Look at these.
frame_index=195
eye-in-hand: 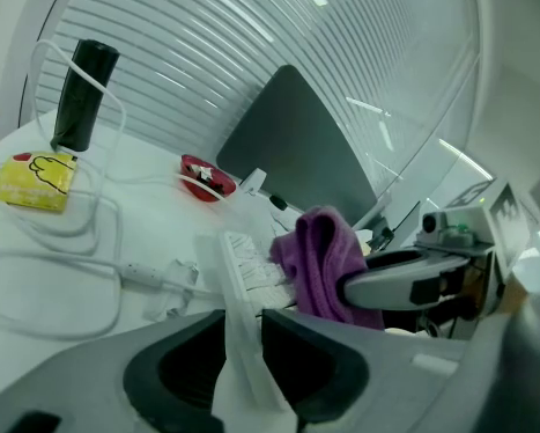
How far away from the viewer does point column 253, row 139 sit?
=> Around 32.8 centimeters.
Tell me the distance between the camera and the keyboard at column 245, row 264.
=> Around 12.9 centimeters.
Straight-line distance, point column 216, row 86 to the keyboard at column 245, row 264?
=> Around 32.4 centimeters.
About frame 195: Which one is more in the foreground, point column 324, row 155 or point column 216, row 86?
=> Point column 216, row 86.
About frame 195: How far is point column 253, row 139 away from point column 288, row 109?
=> Around 8.9 centimeters.
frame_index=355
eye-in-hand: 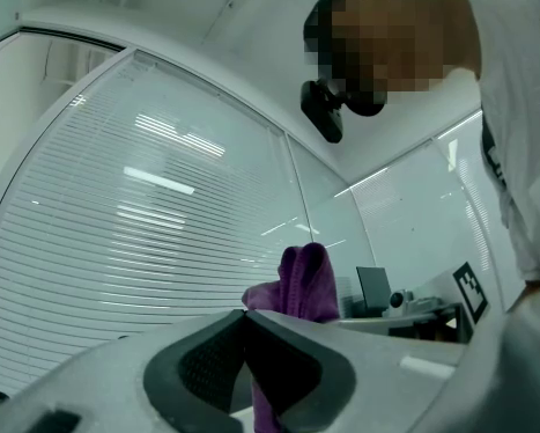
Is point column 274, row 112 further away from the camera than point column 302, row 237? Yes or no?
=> Yes.
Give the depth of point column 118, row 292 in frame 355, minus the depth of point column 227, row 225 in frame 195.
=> 6.6 centimeters.
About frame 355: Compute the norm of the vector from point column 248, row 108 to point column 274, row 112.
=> Around 38.1 centimeters.
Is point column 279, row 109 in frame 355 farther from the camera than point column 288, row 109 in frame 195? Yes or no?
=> Yes.
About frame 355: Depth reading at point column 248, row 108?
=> Around 122.0 centimeters.
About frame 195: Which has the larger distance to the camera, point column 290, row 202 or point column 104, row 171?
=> Point column 290, row 202.
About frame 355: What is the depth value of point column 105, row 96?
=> Around 44.1 centimeters.
